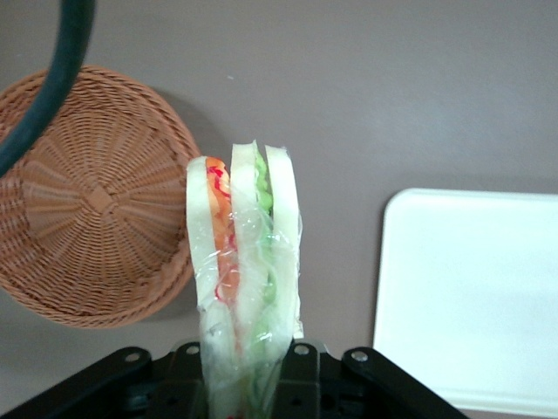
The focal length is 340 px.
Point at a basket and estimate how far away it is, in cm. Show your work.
Pixel: (87, 210)
Opposite edges: (90, 328), (105, 69)
Size in pixels = √((105 − 90)² + (328 − 69)²) = 259 px
Physical size ≈ 28.8 cm
Distance from the camera = focal length × physical size ÷ size in pixels = 340 × 28.8 ÷ 259 = 37.8 cm
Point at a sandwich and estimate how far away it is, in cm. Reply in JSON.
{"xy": [245, 262], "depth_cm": 13.0}
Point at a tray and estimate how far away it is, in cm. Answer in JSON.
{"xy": [476, 296], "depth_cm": 40.2}
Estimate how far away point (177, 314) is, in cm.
43.6
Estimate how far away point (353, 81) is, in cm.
38.6
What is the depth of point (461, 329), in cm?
40.8
